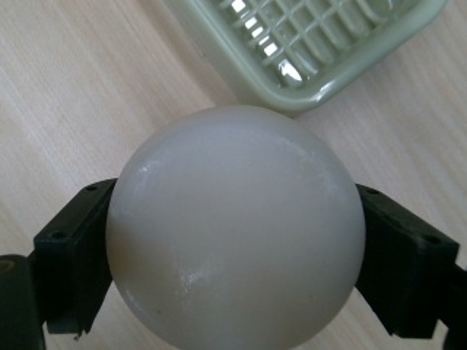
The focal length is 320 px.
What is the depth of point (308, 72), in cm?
13.9
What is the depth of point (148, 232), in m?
0.07
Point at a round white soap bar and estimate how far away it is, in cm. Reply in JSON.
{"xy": [237, 229], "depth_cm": 7.1}
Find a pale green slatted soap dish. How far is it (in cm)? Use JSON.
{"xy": [289, 48], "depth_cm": 13.8}
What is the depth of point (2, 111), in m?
0.15
